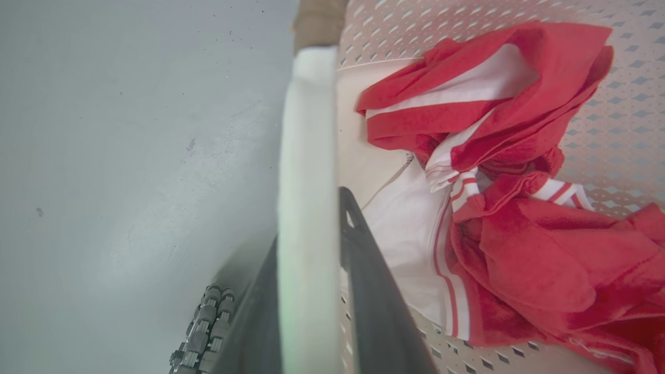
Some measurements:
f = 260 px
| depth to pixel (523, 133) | 16.4 centimetres |
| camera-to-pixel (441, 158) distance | 18.2 centimetres |
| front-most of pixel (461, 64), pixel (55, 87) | pixel (461, 64) |
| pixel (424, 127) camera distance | 17.7 centimetres |
